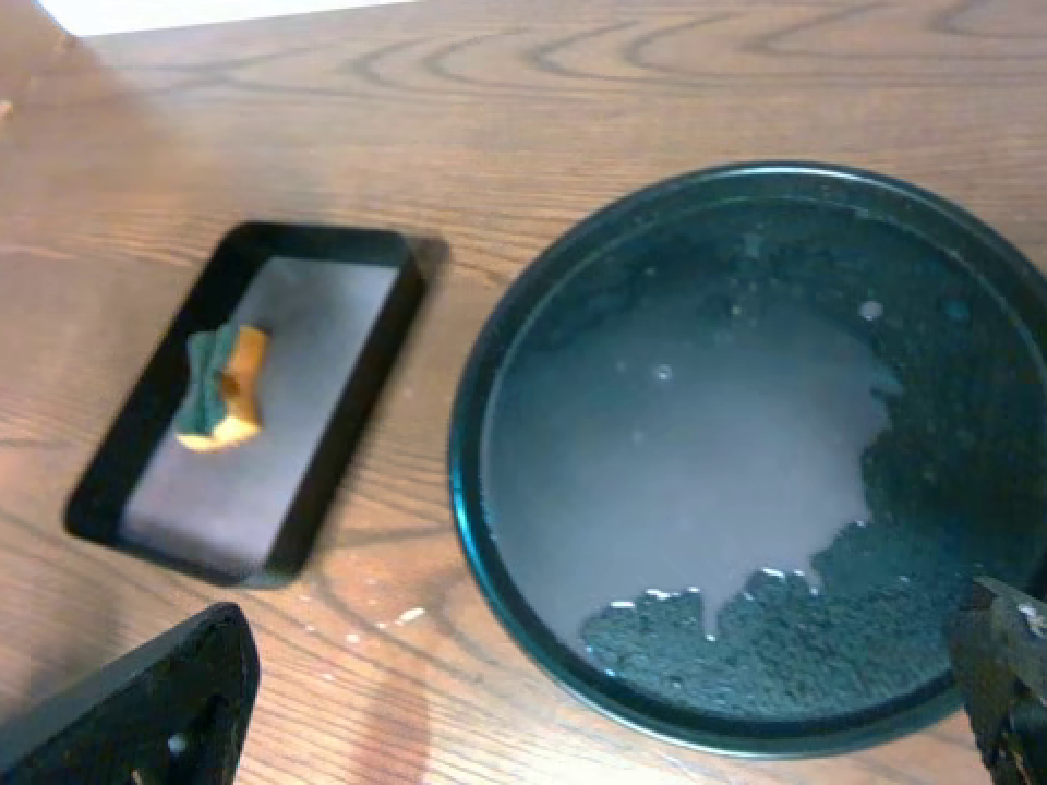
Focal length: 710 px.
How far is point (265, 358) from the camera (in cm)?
54.8
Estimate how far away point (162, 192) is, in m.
0.696
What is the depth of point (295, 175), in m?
0.645
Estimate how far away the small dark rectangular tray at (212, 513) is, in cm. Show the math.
True size: about 27.0 cm
Opposite edges: (170, 567), (321, 228)
Size in pixels = sqrt((321 - 170)^2 + (567 - 228)^2) = 371 px
Distance from the camera = focal length * true size / size in pixels = 710 * 27.0 / 371 = 51.7 cm
